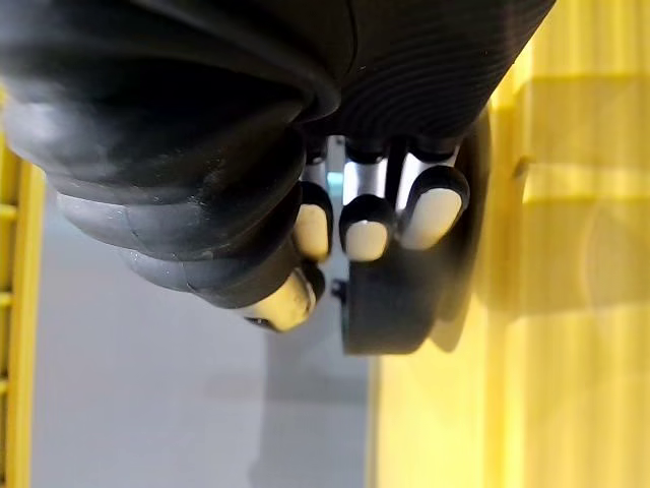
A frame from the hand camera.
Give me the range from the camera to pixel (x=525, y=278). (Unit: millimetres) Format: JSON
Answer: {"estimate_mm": 120}
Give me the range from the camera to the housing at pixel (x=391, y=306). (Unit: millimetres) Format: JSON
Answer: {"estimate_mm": 153}
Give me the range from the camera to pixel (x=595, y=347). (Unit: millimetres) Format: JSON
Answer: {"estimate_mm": 122}
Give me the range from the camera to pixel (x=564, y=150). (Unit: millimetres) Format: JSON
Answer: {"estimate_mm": 122}
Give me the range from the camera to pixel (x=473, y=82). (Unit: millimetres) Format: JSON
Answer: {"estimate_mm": 75}
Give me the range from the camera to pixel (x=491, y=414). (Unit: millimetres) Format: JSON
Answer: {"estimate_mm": 133}
